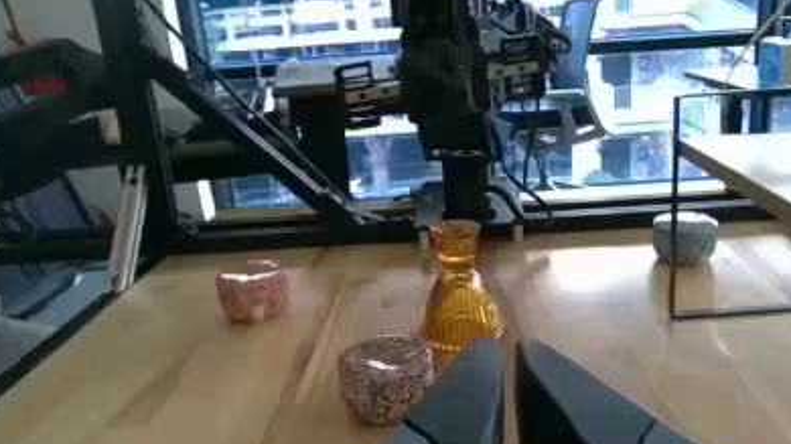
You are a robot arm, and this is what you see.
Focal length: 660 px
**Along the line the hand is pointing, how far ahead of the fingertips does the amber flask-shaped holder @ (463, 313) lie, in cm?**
36.8 cm.

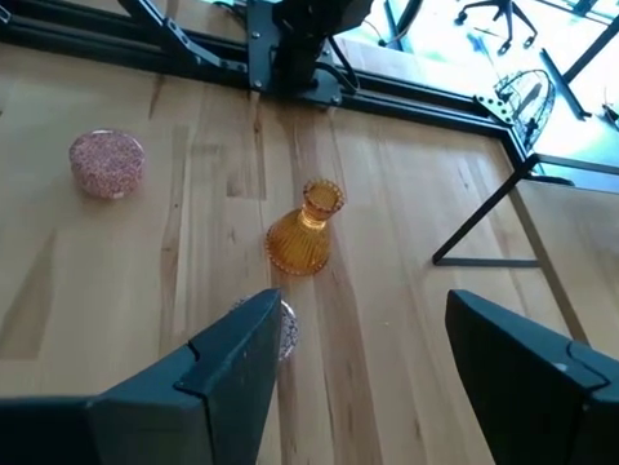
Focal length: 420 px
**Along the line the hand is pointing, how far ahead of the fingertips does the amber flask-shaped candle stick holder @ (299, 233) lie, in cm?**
28.7 cm.

